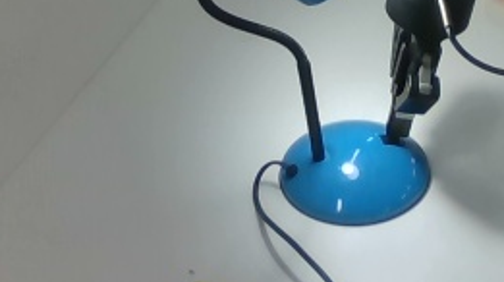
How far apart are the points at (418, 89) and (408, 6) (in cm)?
7.0
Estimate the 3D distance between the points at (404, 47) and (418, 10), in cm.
5.1
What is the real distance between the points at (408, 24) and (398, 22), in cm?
1.0
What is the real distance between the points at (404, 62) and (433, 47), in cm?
4.0
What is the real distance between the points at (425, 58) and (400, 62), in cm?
3.1
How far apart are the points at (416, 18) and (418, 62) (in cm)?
4.0
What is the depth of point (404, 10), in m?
0.969
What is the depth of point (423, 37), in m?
0.974
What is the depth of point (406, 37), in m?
1.023
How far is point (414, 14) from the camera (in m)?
0.965
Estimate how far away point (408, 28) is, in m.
0.974
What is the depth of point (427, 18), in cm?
96.4
